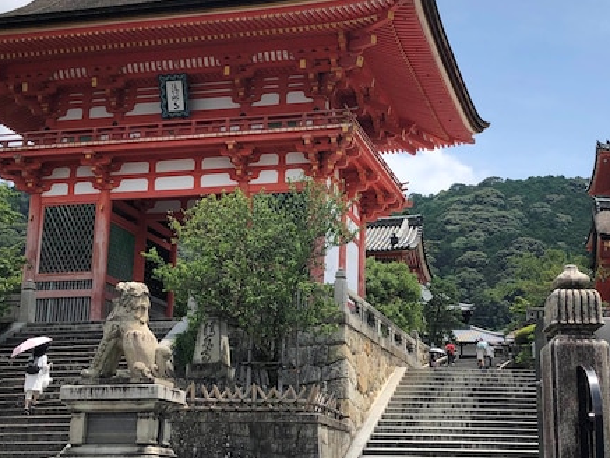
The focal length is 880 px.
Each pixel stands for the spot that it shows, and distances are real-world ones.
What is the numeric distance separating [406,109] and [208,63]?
773cm

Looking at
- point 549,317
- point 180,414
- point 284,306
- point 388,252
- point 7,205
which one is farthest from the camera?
point 388,252

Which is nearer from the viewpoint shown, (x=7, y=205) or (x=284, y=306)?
(x=284, y=306)

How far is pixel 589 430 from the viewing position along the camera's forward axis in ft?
16.3

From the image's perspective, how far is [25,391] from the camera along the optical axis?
18560 mm

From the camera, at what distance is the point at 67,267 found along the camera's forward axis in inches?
996

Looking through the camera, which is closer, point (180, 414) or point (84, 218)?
point (180, 414)

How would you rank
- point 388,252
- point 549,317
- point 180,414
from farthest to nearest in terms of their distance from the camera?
point 388,252
point 180,414
point 549,317

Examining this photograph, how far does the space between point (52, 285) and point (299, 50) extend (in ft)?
30.7

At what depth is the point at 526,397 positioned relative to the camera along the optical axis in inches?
788

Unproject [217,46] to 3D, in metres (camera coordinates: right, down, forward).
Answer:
(-2.45, -5.12, 24.77)

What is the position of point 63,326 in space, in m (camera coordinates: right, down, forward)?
(-6.10, 2.46, 23.17)

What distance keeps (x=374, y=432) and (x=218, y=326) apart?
4062 mm

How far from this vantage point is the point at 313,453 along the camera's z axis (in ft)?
51.9

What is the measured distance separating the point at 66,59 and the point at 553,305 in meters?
23.0

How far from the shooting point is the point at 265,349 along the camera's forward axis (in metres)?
19.7

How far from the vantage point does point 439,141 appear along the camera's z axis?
3216 cm

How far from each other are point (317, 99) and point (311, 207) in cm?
509

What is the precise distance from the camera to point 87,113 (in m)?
27.0

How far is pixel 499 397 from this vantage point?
66.2 feet

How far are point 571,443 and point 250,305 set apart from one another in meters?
13.8

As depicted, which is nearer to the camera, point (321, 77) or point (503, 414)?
point (503, 414)

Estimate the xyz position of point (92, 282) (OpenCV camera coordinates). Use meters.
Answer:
(-5.72, 1.44, 24.60)
